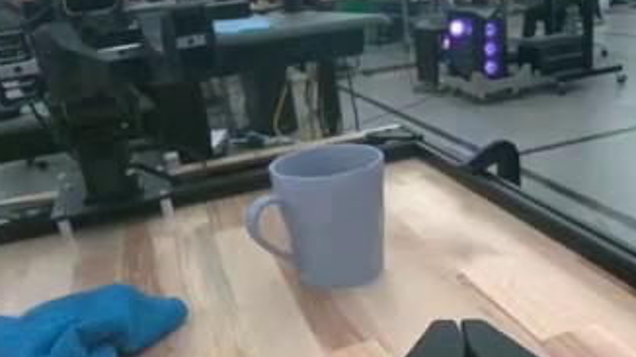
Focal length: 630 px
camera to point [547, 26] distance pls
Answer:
Depth: 193.6 inches.
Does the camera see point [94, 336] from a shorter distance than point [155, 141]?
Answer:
Yes
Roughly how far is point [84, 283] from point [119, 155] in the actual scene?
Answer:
About 7.2 inches.
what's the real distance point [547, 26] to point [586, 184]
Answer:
91.8 inches or so.
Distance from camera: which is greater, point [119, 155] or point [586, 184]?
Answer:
Point [586, 184] is the farther one.
